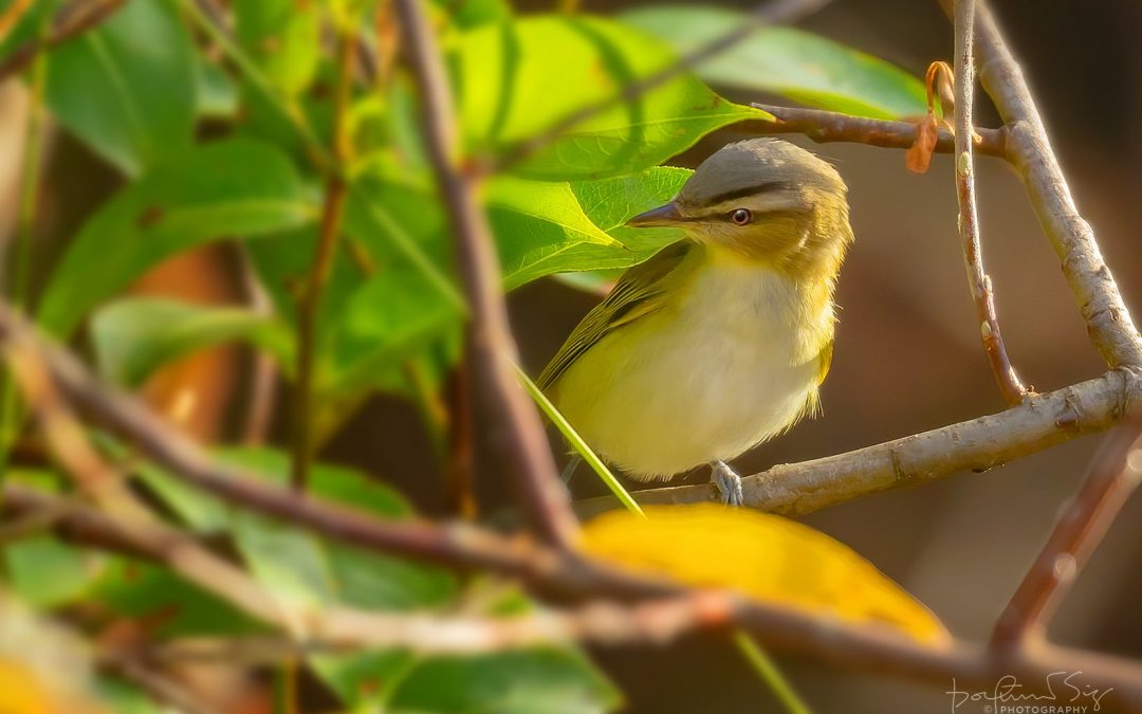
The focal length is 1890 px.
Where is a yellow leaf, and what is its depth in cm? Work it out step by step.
Position in the image: (757, 562)
Edge pixels: (589, 522), (945, 630)
Span in pixels = √((945 − 589)² + (630 − 522)²) = 372 px
Real span ≈ 6.3 cm
Distance from the camera = focal length × real span / span in pixels = 1890 × 6.3 / 372 = 32.0 cm
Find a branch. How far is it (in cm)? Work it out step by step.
Position in the image: (321, 269)
Edge pixels: (294, 488), (348, 32)
Span in pixels = √((348 − 294)² + (488 − 32)²) = 459 px
Real span ≈ 8.0 cm
Distance from the camera = focal length × real span / span in pixels = 1890 × 8.0 / 459 = 32.9 cm
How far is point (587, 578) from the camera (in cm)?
29.0
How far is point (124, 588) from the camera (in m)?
0.334
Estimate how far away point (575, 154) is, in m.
0.354
